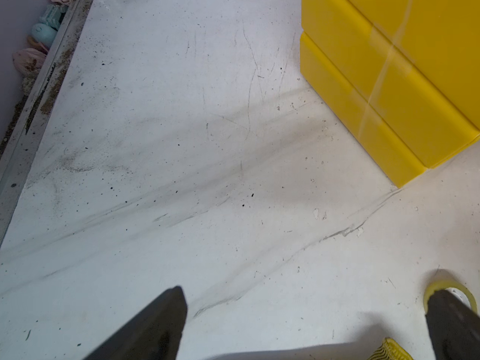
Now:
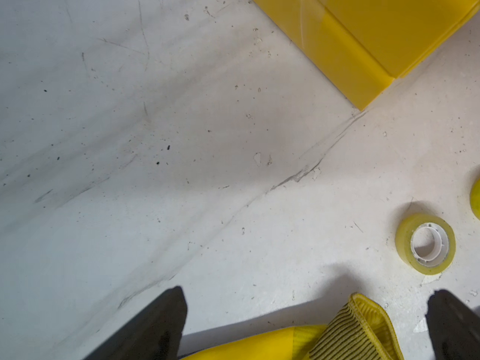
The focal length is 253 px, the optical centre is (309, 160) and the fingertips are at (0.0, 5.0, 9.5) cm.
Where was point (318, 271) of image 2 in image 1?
[355, 316]
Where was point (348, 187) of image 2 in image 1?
[385, 247]
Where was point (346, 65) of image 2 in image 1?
[391, 154]
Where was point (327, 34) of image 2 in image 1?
[380, 133]
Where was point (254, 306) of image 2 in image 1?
[299, 338]
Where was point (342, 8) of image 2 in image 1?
[394, 121]
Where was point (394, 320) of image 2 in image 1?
out of view
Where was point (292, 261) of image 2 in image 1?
[334, 303]
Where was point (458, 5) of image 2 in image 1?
[467, 134]
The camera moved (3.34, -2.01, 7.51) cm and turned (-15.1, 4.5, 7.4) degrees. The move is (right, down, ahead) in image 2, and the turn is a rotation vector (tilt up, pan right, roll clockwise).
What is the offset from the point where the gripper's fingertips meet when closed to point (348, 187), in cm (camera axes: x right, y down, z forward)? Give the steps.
Same point in image 1: (385, 247)
Lens distortion: small, but non-square pixels can throw off triangulation
Estimated depth ~ 23.9 cm
Right of the camera ~ 3.7 cm
Down from the camera ~ 2.3 cm
From the fingertips = (right, down, depth) - fingertips = (3.7, 2.3, 23.9) - (0.0, 5.0, 9.5) = (3.7, -2.7, 14.4) cm
Between the fingers? no
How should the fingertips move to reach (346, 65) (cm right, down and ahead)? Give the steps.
Same point in image 1: (391, 154)
Lens distortion: small
With the camera's turn undone = (391, 154) rotated by (15.1, -4.5, -7.4) degrees = (367, 77)
Parallax in x = 367 - 346 = 21 px
Pixels from centre = 367 - 309 = 58 px
Depth = (focal length * move right - pixels from centre * move ahead) / parallax = (253 * 3.34 - 58 * 7.51) / 21 = (845.02 - 435.58) / 21 = 409.44 / 21 = 19.5 cm
Right of the camera ~ 2.8 cm
Down from the camera ~ -6.9 cm
From the fingertips = (right, down, depth) - fingertips = (2.8, -6.9, 19.5) - (0.0, 5.0, 9.5) = (2.8, -11.9, 10.0) cm
Between the fingers? no
